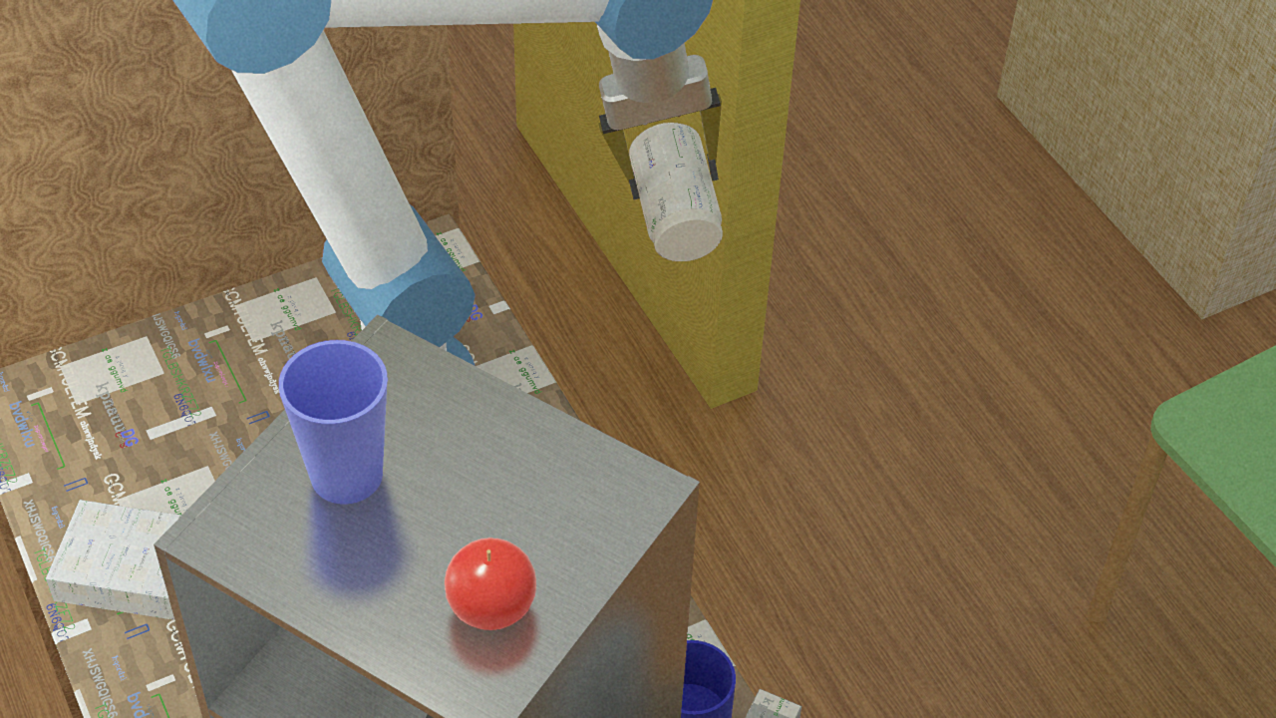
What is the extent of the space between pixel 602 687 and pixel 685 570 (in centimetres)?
11.5

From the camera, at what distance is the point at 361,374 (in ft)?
4.55

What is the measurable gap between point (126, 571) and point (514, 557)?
664 mm

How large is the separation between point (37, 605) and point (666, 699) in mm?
1043

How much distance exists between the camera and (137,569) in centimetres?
185.5

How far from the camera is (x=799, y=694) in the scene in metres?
2.82

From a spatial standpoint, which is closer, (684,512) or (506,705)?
(506,705)

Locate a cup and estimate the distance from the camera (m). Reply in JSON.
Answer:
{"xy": [337, 394], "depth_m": 1.404}

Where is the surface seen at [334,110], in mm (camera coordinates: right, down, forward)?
(-254, -208, 1658)

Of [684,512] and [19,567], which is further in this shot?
[19,567]

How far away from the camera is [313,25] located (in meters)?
1.55

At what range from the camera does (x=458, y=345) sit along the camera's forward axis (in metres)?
2.05

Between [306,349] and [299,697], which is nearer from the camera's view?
[306,349]

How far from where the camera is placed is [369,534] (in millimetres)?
1398

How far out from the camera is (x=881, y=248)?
3.39 m

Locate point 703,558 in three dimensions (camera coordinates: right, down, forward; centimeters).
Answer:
(9.8, 29.9, 297.0)

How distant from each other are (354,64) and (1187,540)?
1.62 metres

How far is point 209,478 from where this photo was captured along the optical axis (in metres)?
1.97
